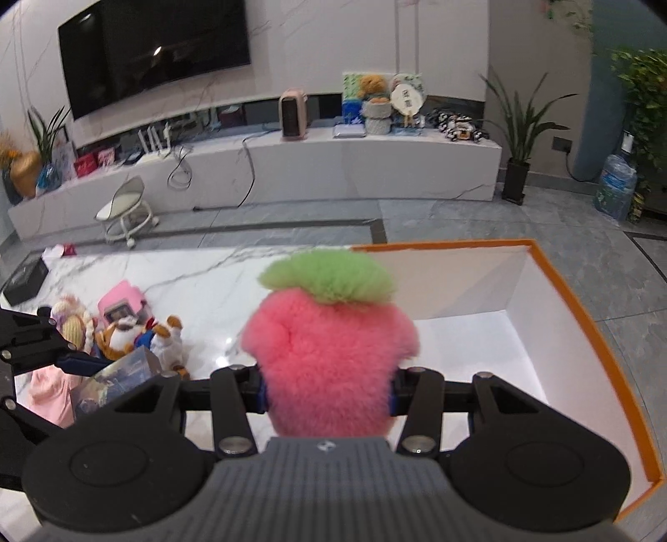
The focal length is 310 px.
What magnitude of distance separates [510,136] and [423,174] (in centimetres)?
54.7

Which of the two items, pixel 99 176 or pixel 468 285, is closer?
pixel 468 285

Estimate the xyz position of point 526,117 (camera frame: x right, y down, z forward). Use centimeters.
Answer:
(97.7, -80.9, 116.0)

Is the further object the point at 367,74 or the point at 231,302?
the point at 367,74

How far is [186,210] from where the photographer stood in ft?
5.07

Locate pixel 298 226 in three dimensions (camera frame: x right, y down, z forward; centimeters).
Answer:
(-12.8, -23.8, 133.3)

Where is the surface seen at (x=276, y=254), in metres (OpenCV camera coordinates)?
(-0.082, -0.042, 0.494)

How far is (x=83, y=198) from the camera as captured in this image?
4.857 feet

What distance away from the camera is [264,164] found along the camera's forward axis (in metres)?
1.38

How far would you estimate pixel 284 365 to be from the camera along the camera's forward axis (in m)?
0.10

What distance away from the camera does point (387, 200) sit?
1469 millimetres

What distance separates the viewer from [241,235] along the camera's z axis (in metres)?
1.31

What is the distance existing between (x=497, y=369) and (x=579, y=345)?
0.357ft

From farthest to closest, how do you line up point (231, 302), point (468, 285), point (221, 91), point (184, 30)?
point (221, 91) → point (184, 30) → point (231, 302) → point (468, 285)

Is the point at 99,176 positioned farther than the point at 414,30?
Yes

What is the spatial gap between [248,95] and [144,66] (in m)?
0.62

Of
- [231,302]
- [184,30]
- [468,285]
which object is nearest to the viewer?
[468,285]

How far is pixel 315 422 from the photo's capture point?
9.4 centimetres

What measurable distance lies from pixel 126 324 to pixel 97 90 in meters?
1.80

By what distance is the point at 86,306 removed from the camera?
0.42 metres

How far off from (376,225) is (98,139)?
73.00 inches

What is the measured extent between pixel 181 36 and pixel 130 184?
31.31 inches

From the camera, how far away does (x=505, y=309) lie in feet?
1.20
